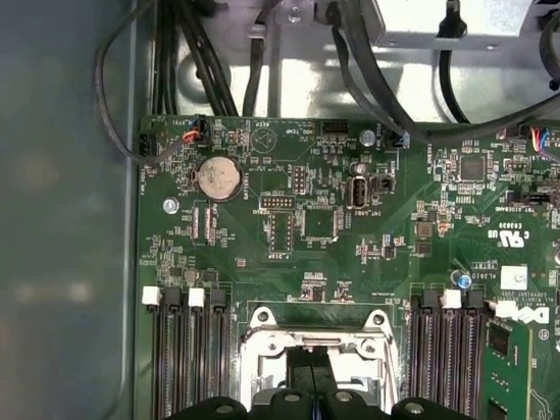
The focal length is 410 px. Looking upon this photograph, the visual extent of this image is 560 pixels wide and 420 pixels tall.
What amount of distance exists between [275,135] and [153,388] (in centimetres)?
13.6

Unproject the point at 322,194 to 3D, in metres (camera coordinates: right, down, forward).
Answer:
(0.021, -0.008, 0.196)

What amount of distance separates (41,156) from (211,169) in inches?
3.12

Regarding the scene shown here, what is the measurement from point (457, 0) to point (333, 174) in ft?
0.318

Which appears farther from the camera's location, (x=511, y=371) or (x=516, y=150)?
(x=516, y=150)

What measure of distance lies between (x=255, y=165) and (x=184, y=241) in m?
0.050

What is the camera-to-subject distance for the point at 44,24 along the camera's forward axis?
0.398 feet

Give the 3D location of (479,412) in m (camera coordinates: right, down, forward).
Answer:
(0.095, 0.096, 0.190)

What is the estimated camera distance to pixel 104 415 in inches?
6.85

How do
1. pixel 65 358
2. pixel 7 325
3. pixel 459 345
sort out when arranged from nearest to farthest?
pixel 7 325, pixel 65 358, pixel 459 345

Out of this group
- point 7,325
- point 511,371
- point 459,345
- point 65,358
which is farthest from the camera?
point 459,345

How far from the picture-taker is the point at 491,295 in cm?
19.6

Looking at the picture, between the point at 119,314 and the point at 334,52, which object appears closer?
the point at 119,314

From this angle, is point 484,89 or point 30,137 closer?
point 30,137

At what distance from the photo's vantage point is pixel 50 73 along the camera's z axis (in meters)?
0.125

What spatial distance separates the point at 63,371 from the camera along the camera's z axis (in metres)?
0.141

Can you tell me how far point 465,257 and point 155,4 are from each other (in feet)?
0.663

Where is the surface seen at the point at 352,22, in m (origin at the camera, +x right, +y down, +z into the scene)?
(0.023, -0.059, 0.126)

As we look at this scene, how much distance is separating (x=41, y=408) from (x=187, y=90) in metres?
0.153

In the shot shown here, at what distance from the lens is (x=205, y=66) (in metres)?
0.204

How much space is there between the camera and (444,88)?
0.655 feet

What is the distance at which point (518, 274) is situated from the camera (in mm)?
196

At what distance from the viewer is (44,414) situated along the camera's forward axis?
130 mm
